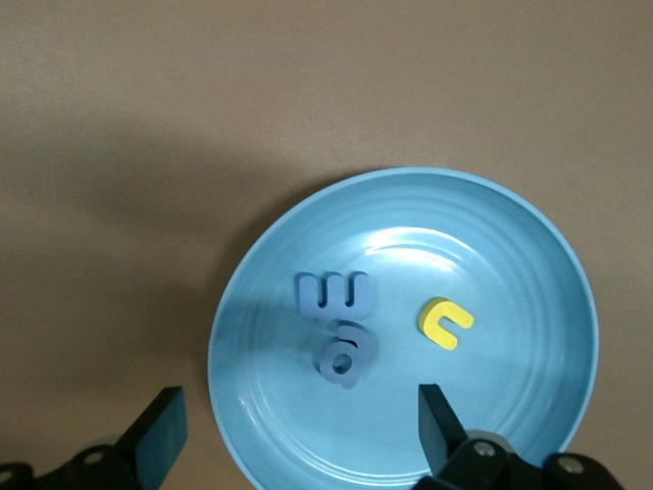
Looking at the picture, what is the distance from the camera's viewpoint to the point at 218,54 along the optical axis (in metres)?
0.19

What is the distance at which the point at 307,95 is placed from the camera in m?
0.20

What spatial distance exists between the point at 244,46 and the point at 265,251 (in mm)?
100

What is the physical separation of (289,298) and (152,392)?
9.0cm

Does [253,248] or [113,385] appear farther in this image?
[113,385]

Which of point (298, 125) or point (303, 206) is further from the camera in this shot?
point (298, 125)

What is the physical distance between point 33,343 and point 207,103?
0.15 m

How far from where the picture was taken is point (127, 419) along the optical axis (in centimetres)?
21.0

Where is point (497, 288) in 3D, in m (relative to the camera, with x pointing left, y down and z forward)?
(-0.092, 0.023, 0.215)

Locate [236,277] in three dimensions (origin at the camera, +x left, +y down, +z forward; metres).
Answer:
(0.042, 0.014, 0.179)

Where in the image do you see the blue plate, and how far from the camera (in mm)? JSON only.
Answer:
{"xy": [531, 256], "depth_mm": 205}

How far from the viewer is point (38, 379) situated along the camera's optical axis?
20.3 cm

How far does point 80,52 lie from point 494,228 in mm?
219

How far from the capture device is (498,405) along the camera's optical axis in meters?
0.22

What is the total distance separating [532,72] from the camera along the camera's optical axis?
205 mm

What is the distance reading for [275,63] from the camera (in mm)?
192

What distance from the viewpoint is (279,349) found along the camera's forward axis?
0.681 ft

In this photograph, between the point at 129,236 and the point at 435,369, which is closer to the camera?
the point at 129,236
